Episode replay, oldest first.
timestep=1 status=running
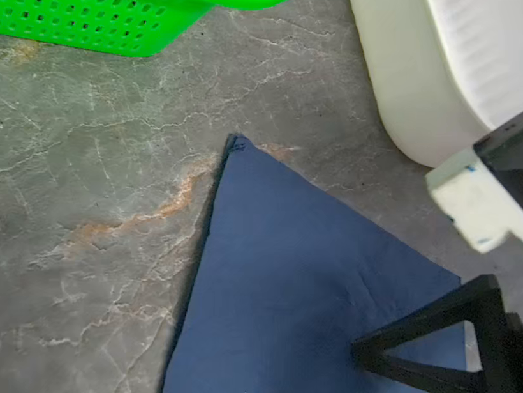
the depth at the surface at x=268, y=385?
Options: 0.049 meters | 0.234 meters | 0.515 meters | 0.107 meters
0.234 meters
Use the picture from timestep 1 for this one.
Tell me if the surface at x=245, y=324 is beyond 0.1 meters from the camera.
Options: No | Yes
Yes
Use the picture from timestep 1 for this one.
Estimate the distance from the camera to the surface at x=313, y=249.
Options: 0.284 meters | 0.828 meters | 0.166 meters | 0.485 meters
0.284 meters
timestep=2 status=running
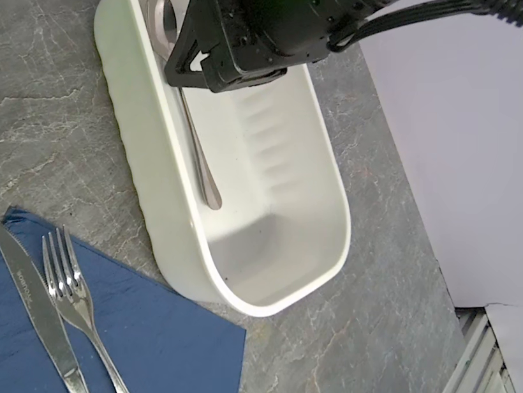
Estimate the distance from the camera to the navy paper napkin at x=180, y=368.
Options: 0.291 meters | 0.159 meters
0.291 meters
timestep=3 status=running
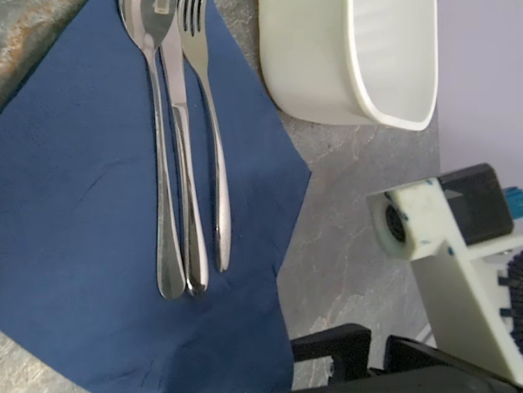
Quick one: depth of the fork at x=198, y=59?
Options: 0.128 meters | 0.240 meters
0.240 meters
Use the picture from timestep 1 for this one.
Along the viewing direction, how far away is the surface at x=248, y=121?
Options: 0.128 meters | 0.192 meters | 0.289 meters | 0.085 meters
0.289 meters
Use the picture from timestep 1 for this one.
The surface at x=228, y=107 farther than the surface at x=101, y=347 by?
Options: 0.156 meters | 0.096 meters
0.096 meters
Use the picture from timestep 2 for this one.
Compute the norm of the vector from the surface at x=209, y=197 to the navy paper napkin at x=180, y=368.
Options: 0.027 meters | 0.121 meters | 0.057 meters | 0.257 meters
0.121 meters
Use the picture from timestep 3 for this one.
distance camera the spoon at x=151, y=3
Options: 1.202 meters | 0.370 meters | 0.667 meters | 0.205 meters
0.205 meters
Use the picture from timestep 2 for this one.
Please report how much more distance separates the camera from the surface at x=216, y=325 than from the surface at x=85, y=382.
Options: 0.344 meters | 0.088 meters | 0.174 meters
0.088 meters
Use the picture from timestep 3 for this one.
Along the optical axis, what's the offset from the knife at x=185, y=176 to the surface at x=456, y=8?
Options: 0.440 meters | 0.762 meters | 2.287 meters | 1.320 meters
0.440 meters
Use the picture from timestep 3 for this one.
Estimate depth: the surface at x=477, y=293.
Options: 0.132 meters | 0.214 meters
0.214 meters
